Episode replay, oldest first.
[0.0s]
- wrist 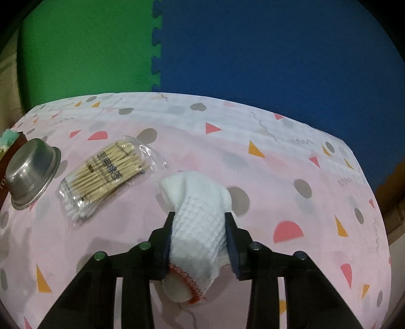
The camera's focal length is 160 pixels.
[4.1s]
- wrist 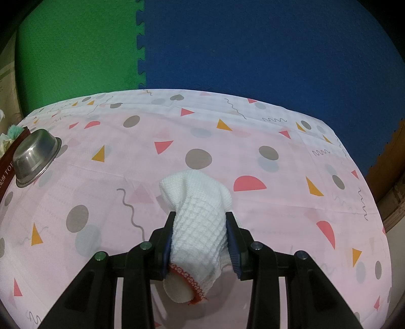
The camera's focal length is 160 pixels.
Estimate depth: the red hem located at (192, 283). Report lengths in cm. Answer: 7.0 centimetres
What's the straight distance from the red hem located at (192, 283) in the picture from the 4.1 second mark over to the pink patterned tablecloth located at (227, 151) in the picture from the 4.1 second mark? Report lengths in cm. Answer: 16.5 centimetres
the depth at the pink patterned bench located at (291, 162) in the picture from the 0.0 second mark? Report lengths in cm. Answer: 20.6 centimetres
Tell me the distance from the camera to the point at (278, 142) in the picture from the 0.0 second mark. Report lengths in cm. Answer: 23.5 centimetres
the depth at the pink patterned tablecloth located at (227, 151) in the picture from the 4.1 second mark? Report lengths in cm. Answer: 20.2 centimetres
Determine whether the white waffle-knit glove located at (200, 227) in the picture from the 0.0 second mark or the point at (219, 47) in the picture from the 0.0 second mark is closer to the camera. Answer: The white waffle-knit glove located at (200, 227) in the picture from the 0.0 second mark
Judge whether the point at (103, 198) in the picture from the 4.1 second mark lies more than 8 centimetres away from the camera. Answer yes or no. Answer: Yes
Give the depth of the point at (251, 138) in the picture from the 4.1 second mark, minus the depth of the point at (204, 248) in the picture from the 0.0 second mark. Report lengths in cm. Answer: 14.3 centimetres
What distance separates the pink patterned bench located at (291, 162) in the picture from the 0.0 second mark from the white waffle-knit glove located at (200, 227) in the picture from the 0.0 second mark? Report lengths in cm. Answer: 18.6 centimetres
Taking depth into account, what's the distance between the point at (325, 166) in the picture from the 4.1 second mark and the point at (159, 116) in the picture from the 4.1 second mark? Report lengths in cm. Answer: 30.7 centimetres
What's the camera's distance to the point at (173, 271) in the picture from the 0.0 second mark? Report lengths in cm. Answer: 7.4 centimetres
